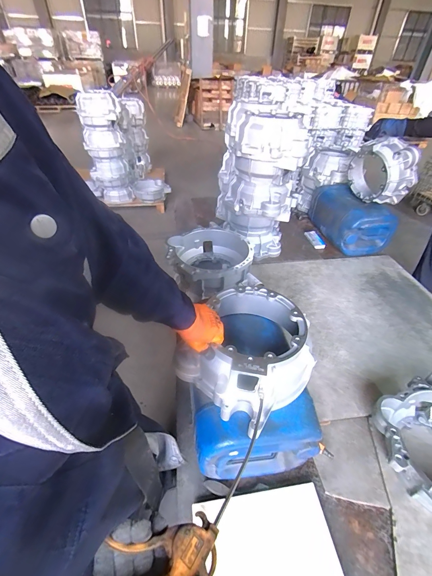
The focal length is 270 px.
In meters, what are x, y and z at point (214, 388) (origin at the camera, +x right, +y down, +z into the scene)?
(-0.002, 0.211, 0.574)

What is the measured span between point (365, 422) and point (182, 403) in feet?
1.776

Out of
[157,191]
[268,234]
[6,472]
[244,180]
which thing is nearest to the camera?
[6,472]

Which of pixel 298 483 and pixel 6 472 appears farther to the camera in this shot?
pixel 298 483

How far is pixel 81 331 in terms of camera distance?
7.16 inches

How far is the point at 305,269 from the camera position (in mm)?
1312

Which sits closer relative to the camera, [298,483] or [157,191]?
[298,483]

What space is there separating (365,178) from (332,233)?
1.010ft

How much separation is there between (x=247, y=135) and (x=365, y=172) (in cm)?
69.4

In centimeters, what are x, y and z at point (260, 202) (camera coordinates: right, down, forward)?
(19.4, -37.1, 118.6)

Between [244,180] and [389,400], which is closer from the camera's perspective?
[389,400]

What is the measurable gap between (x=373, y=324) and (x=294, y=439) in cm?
68.2

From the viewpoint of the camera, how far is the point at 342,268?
4.320ft

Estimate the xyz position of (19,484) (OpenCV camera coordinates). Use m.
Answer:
(-0.098, 0.098, 0.137)

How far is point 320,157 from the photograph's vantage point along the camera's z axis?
157.4cm

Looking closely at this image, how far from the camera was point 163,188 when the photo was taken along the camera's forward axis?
2421 millimetres

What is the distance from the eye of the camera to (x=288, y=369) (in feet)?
1.834

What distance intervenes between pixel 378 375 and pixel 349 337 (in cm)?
16.7

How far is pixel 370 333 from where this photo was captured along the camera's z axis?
40.16 inches

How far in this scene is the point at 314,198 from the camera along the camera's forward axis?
62.47 inches

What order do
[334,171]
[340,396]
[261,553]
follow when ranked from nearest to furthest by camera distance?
[261,553] → [340,396] → [334,171]

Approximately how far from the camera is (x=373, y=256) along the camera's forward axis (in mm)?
1388

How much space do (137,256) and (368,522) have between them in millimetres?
763
